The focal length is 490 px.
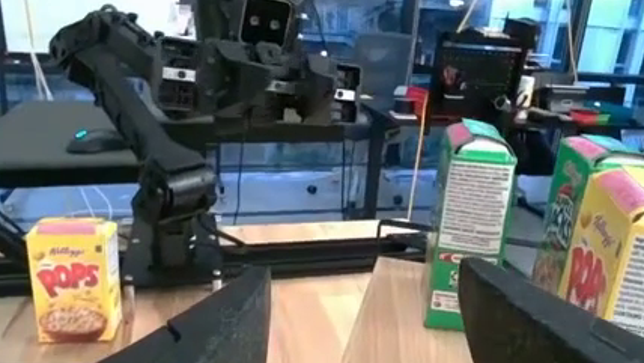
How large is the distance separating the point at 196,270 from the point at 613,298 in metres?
0.508

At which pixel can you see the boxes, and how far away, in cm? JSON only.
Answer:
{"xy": [471, 223], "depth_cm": 29.2}

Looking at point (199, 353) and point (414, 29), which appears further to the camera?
point (414, 29)

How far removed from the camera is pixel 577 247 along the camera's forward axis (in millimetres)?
253

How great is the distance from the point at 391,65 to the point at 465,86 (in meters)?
1.321

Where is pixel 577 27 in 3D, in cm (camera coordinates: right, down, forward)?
(214.2, -128.8, 409.1)

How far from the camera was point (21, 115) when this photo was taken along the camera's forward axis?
1.189 meters

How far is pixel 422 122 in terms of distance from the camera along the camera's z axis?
2.364 meters

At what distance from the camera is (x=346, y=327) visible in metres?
0.566

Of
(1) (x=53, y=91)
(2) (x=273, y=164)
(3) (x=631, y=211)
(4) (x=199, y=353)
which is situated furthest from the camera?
(2) (x=273, y=164)

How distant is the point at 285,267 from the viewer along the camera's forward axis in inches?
26.48

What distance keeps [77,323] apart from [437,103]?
6.940 feet

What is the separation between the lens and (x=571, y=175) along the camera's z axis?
31.1 centimetres

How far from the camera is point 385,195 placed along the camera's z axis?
11.131 ft

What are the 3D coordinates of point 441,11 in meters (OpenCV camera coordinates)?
(0.920, -1.304, 3.766)

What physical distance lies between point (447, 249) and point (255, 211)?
2.809 metres

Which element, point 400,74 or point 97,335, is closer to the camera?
point 97,335

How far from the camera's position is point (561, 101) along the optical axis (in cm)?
294.4
